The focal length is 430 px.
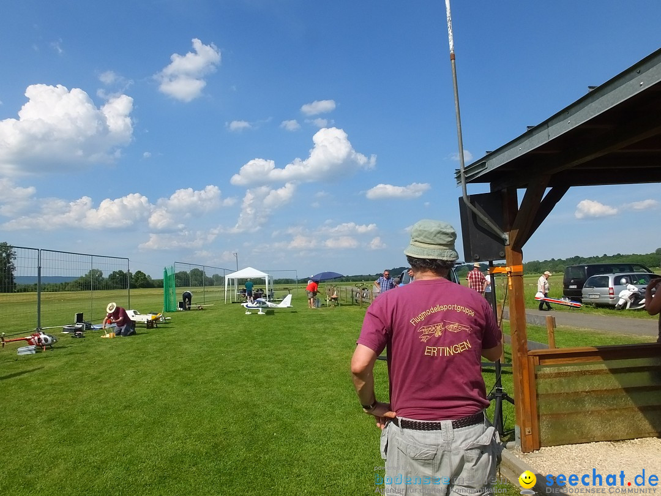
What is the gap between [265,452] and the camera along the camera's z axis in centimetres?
472

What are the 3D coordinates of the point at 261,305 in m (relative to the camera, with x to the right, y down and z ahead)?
(-3.44, 2.87, 21.52)

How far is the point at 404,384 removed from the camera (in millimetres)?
2014

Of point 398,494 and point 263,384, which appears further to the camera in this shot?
point 263,384

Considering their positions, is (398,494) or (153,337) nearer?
(398,494)

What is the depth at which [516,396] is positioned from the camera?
4.31 meters

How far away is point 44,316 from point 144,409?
11.5m

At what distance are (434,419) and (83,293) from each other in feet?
59.0

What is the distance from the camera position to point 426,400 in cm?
196

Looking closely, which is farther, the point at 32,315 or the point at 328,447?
the point at 32,315

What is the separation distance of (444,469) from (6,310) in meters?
14.8

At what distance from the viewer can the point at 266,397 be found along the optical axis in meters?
6.71

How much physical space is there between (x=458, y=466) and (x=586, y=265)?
78.1 feet

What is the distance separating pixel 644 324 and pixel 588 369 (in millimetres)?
12187

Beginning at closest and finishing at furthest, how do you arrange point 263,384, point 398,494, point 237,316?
1. point 398,494
2. point 263,384
3. point 237,316

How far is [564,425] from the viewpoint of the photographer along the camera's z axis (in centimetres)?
436

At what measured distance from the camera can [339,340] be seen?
1227 cm

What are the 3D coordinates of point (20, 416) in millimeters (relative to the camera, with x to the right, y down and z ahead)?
(-4350, 2357, 6094)

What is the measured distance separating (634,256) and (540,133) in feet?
170

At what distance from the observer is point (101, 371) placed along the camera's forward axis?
29.1 feet

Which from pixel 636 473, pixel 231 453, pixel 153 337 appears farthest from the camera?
pixel 153 337

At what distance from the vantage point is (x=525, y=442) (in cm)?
424

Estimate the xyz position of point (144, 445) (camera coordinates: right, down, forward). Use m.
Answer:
(-2.12, 2.25, 4.95)
